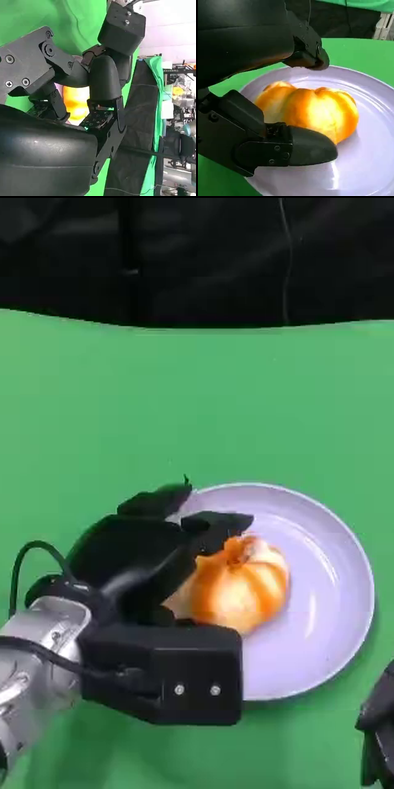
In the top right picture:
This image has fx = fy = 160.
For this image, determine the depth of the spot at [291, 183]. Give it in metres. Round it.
0.12
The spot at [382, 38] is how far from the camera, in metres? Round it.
0.89
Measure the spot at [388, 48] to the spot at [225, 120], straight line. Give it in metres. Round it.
0.44
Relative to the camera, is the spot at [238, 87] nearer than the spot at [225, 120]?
No
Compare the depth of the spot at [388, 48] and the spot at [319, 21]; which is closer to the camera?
spot at [388, 48]
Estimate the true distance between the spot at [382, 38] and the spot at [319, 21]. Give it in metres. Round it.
0.37
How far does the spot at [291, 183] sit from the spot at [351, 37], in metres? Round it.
0.91
